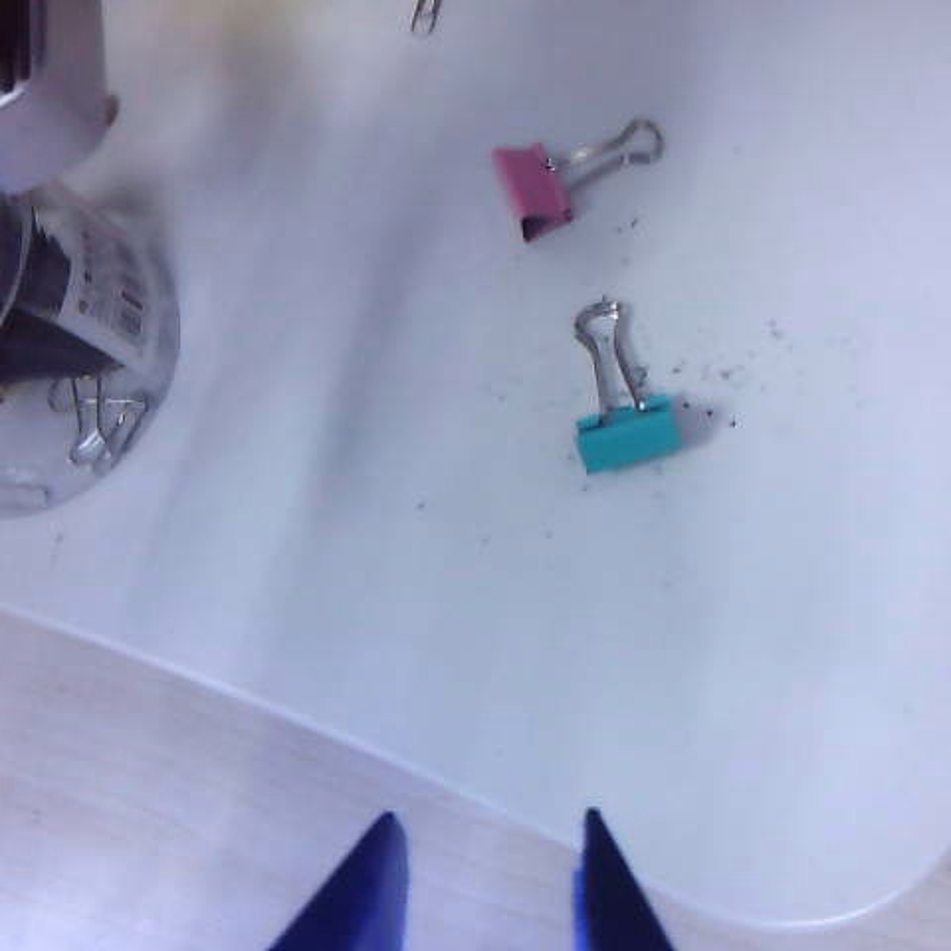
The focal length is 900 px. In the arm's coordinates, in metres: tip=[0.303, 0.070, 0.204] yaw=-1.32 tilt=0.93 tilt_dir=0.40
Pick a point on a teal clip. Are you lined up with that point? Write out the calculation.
Teal clip: pixel (621, 436)
Spot straight below the gripper: (652, 823)
Offset right in the picture ≈ -0.005 m
Offset up in the picture ≈ 0.091 m
Picture right, in the arm's axes = (cos(yaw), sin(yaw)) = (cos(-1.32), sin(-1.32)) = (0.248, -0.969)
Picture up, in the arm's axes = (-sin(yaw), cos(yaw)) = (0.969, 0.248)
Move = offset right × picture right + offset up × picture up = -0.005 × (0.248, -0.969) + 0.091 × (0.969, 0.248) = (0.087, 0.027) m
Target = tip + move = (0.303, 0.070) + (0.087, 0.027) = (0.390, 0.097) m
Length of the move = √(0.087² + 0.027²) = 0.091 m
Lined up (within 0.02 m)? 0.091 ≥ 0.02, so no
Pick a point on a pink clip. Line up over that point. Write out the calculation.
Pink clip: pixel (537, 189)
Spot straight below the gripper: (652, 823)
Offset right in the picture ≈ -0.030 m
Offset up in the picture ≈ 0.169 m
Picture right, in the arm's axes = (cos(yaw), sin(yaw)) = (cos(-1.32), sin(-1.32)) = (0.248, -0.969)
Picture up, in the arm's axes = (-sin(yaw), cos(yaw)) = (0.969, 0.248)
Move = offset right × picture right + offset up × picture up = -0.030 × (0.248, -0.969) + 0.169 × (0.969, 0.248) = (0.156, 0.071) m
Target = tip + move = (0.303, 0.070) + (0.156, 0.071) = (0.459, 0.141) m
Length of the move = √(0.156² + 0.071²) = 0.171 m
Already lined up (within 0.02 m)? 0.171 ≥ 0.02, so no
